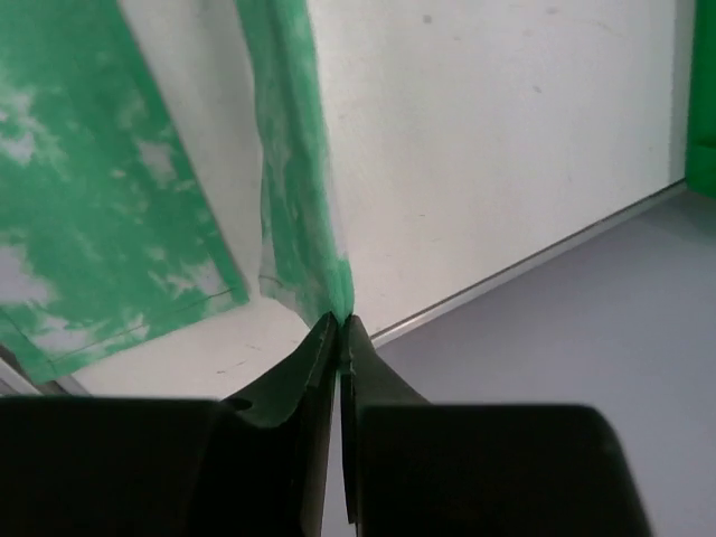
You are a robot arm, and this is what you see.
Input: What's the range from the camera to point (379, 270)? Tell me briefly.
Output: 12.6 inches.
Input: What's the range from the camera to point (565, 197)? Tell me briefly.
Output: 13.3 inches.
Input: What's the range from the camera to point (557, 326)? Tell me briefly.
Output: 13.8 inches.
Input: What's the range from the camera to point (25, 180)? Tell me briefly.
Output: 9.0 inches.
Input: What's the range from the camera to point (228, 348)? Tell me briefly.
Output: 12.4 inches.
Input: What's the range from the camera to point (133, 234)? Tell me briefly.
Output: 10.2 inches.
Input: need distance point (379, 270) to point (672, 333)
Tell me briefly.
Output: 8.6 inches
